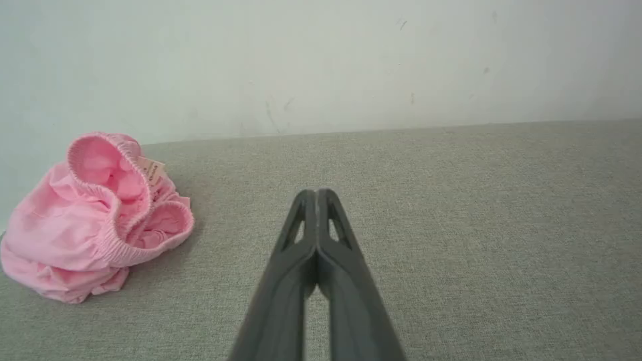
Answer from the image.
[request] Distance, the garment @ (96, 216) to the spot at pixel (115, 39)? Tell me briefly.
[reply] ~415 mm
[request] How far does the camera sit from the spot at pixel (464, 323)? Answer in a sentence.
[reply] The depth is 231 mm.
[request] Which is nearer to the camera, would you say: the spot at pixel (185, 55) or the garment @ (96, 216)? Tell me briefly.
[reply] Closer: the garment @ (96, 216)
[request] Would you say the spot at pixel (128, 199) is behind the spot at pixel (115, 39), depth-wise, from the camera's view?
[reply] No
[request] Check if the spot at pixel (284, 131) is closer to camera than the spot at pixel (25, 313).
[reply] No
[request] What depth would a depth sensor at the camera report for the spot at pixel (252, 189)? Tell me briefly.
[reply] Approximately 365 mm.
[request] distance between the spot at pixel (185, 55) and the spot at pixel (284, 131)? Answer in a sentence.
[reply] The distance is about 219 mm.
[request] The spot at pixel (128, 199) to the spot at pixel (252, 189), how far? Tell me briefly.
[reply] roughly 121 mm
